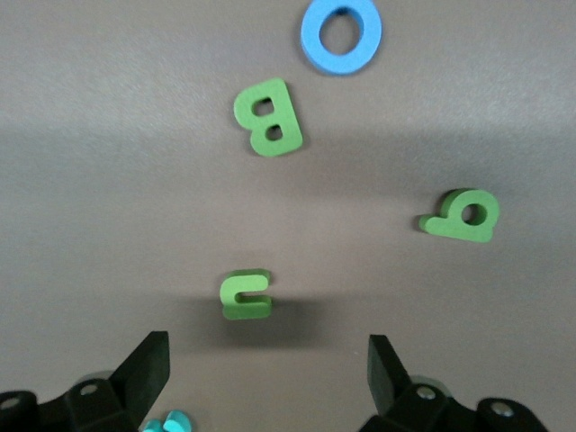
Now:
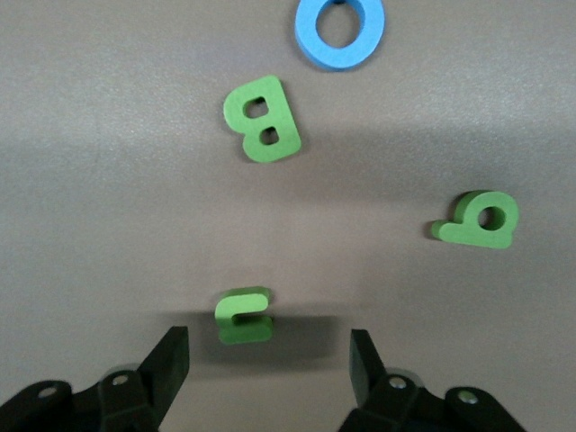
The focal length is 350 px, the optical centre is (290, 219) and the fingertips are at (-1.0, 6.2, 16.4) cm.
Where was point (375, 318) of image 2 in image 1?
[366, 302]
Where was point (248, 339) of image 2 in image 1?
[249, 316]
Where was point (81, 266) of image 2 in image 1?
[101, 245]
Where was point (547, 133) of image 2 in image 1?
[529, 138]
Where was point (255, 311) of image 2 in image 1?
[256, 291]
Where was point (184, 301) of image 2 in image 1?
[192, 280]
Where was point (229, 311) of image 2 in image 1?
[232, 290]
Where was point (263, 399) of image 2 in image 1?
[261, 371]
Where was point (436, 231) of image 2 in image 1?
[423, 224]
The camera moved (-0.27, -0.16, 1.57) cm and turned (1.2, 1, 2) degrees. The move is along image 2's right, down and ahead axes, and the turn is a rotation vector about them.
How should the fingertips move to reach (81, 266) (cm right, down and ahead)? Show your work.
Same point in image 1: (101, 245)
Lens distortion: small
Without the rotation = (101, 245) rotated by (-1.2, -1, -2) degrees = (94, 259)
Shift in x = 94 - 81 = 13 px
Pixels from centre = 94 - 290 = -196 px
Depth = (focal length · move right - pixels from centre · move ahead) / shift = (350 · (-0.27) - (-196) · 1.57) / 13 = (-94.5 - (-307.72)) / 13 = 213.22 / 13 = 16.4 cm
Right of the camera = (x - centre x) · depth / focal length = (81 - 290) · 16.4 / 350 = -9.8 cm
Down from the camera = (y - centre y) · depth / focal length = (266 - 219) · 16.4 / 350 = 2.2 cm
From the fingertips = (right, down, depth) - fingertips = (-9.8, 2.2, 16.4) - (-1.0, 6.2, 16.4) = (-8.8, -4.0, 0.0) cm
Would closing now pinch that exact spot? no
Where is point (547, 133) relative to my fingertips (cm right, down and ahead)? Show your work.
Same point in image 1: (529, 138)
Lens distortion: small
Without the rotation = (529, 138) rotated by (-1.2, -1, -2) degrees = (516, 139)
Shift in x = 516 - 547 = -31 px
Pixels from centre = 516 - 290 = 226 px
Depth = (focal length · move right - pixels from centre · move ahead) / shift = (350 · (-0.27) - 226 · 1.57) / (-31) = (-94.5 - 354.82) / (-31) = -449.32 / (-31) = 14.5 cm
Right of the camera ≈ 10.8 cm
Down from the camera ≈ -3.6 cm
From the fingertips = (right, down, depth) - fingertips = (10.8, -3.6, 14.5) - (-1.0, 6.2, 16.4) = (11.8, -9.8, -1.9) cm
Would closing now pinch that exact spot? no
